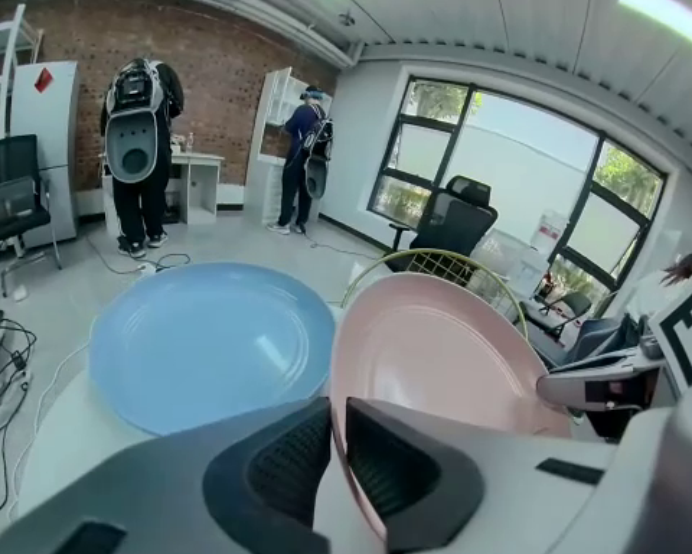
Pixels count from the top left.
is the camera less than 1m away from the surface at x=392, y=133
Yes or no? No.
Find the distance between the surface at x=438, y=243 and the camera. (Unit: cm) Close to 156.1cm.
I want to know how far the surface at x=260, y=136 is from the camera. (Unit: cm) It's about 236.0cm away.
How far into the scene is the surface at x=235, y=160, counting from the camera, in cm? Around 249.2cm.
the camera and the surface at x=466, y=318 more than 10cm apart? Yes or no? Yes.
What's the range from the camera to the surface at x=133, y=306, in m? Its depth is about 0.179m.
